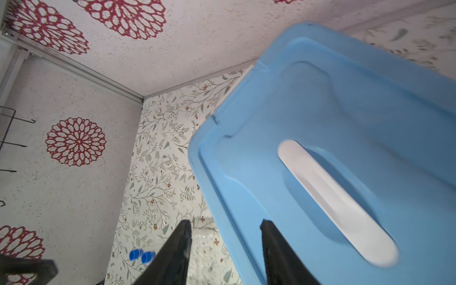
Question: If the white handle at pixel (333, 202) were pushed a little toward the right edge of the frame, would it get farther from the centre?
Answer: yes

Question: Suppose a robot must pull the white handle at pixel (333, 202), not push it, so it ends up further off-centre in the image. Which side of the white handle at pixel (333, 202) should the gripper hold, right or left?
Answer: right

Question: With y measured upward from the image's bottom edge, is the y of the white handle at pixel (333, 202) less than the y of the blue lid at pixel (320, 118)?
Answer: yes

